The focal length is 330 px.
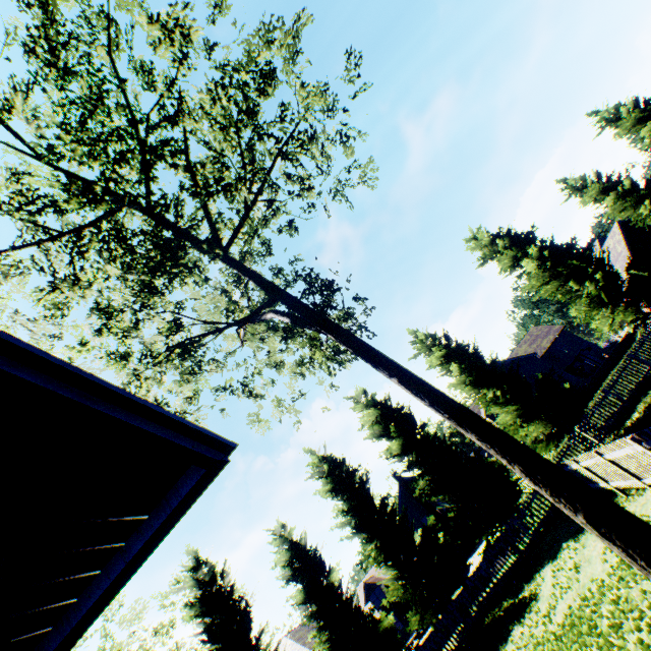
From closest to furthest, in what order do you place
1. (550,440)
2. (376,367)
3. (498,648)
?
(376,367) < (498,648) < (550,440)

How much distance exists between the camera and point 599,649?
574 centimetres

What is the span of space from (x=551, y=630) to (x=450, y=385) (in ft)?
49.2

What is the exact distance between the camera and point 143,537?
2.41 m

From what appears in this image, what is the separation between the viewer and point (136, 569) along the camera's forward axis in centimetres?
250

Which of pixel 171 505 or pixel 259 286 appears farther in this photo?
pixel 259 286

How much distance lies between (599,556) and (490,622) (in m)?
6.88

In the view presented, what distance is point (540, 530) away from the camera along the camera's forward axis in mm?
14898

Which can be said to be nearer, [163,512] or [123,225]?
[163,512]

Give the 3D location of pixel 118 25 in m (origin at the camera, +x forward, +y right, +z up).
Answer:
(11.99, -7.63, 11.04)

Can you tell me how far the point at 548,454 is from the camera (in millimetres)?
33938

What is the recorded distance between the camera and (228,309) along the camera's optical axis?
14.8 meters

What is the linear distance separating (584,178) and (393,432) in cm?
2427

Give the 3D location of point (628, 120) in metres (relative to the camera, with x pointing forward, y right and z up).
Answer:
(25.72, 23.91, 16.19)

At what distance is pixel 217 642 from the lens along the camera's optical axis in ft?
61.0

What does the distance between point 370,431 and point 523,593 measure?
1151 cm

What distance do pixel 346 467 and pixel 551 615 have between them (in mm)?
14192

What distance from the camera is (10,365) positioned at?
1720 mm

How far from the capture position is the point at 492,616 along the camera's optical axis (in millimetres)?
12664

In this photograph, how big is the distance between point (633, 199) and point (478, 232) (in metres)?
10.1

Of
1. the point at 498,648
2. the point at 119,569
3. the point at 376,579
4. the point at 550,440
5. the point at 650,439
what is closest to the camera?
the point at 119,569

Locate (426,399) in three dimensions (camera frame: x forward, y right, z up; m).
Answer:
(8.59, 2.67, -1.95)

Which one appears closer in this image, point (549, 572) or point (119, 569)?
point (119, 569)
